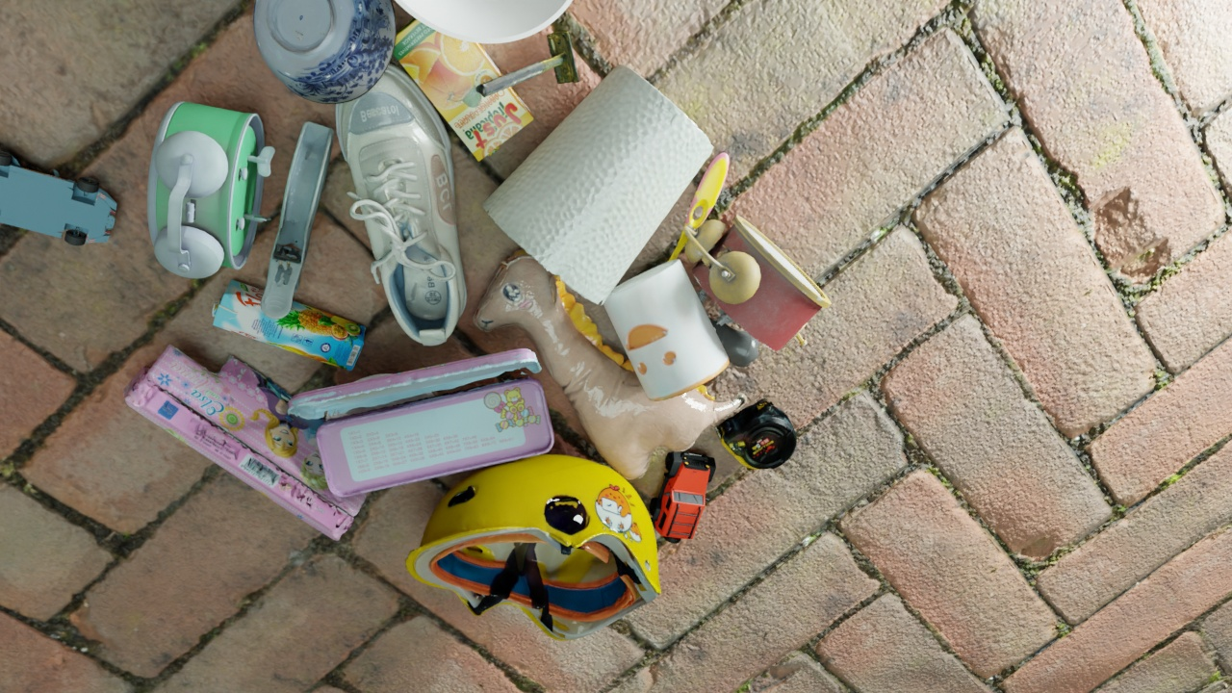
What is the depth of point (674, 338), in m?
0.758
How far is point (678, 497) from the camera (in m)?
0.917
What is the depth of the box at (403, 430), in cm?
78.9
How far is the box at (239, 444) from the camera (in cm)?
81.9
